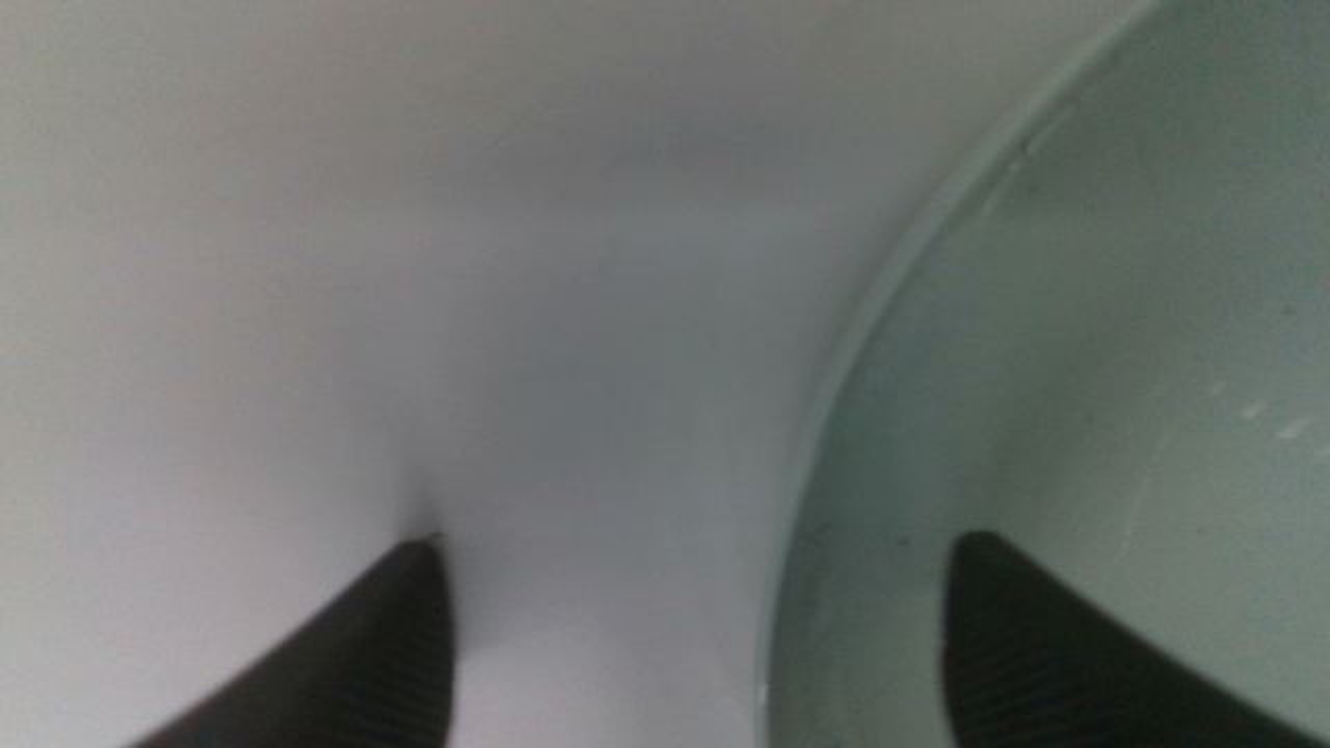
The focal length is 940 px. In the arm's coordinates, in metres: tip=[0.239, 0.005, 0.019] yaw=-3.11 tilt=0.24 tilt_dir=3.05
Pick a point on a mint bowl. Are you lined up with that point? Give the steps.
Mint bowl: pixel (1081, 375)
Going straight down, the gripper lands at: (692, 611)
Offset right in the image ≈ 0.049 m
Offset up in the image ≈ 0.027 m
Image right, in the arm's axes = (cos(yaw), sin(yaw)) = (cos(-3.11), sin(-3.11)) = (-1.000, -0.032)
Image up, in the arm's axes = (-sin(yaw), cos(yaw)) = (0.032, -1.000)
Move = offset right · image right + offset up · image up = 0.049 · (-1.000, -0.032) + 0.027 · (0.032, -1.000) = (-0.048, -0.029) m
New position = tip + move = (0.239, 0.005) + (-0.048, -0.029) = (0.191, -0.024) m
Length of the move = √((-0.048)² + (-0.029)²) = 0.056 m
Lined up (within 0.02 m)? 0.056 ≥ 0.02, so no
